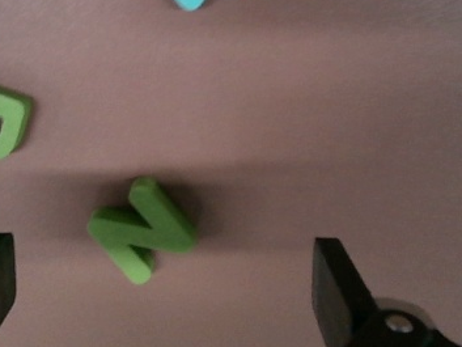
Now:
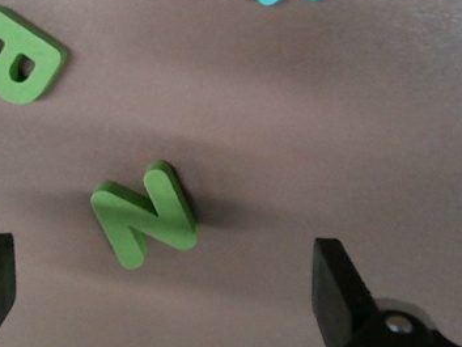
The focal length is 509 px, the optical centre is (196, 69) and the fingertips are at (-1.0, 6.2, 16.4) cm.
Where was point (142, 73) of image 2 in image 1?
[102, 102]
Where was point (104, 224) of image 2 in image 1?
[105, 248]
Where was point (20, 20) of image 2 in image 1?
out of view
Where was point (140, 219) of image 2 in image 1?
[137, 235]
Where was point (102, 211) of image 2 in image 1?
[100, 236]
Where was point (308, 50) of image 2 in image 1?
[246, 40]
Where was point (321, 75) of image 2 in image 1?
[264, 60]
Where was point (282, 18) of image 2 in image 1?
[212, 18]
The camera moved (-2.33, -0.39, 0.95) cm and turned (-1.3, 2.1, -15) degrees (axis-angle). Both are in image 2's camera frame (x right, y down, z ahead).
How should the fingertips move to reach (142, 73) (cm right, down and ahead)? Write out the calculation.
Match in image 1: (102, 102)
Lens distortion: small
Corrected for the turn = (102, 102) rotated by (1.3, -2.1, 15) degrees = (79, 63)
Parallax in x = 79 − 142 = -63 px
Pixels from centre = 79 − 196 = -117 px
Depth = (focal length × move right − pixels from centre × move ahead) ÷ parallax = (509 × (-2.33) − (-117) × 0.95) ÷ (-63) = (-1185.97 − (-111.15)) ÷ (-63) = -1074.82 ÷ (-63) = 17.1 cm
Right of the camera = (x − centre x) × depth ÷ focal length = (142 − 196) × 17.1 ÷ 509 = -1.8 cm
Down from the camera = (y − centre y) × depth ÷ focal length = (73 − 69) × 17.1 ÷ 509 = 0.1 cm
From the fingertips = (right, down, depth) − fingertips = (-1.8, 0.1, 17.1) − (-1.0, 6.2, 16.4) = (-0.8, -6.1, 0.7) cm
Between the fingers? no
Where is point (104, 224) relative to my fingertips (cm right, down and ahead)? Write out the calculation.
Match in image 1: (105, 248)
Lens distortion: small
Corrected for the turn = (105, 248) rotated by (1.3, -2.1, 15) degrees = (45, 205)
Parallax in x = 45 − 104 = -59 px
Pixels from centre = 45 − 196 = -151 px
Depth = (focal length × move right − pixels from centre × move ahead) ÷ parallax = (509 × (-2.33) − (-151) × 0.95) ÷ (-59) = (-1185.97 − (-143.45)) ÷ (-59) = -1042.52 ÷ (-59) = 17.7 cm
Right of the camera = (x − centre x) × depth ÷ focal length = (104 − 196) × 17.7 ÷ 509 = -3.2 cm
Down from the camera = (y − centre y) × depth ÷ focal length = (224 − 69) × 17.7 ÷ 509 = 5.4 cm
From the fingertips = (right, down, depth) − fingertips = (-3.2, 5.4, 17.7) − (-1.0, 6.2, 16.4) = (-2.2, -0.8, 1.3) cm
Between the fingers? maybe
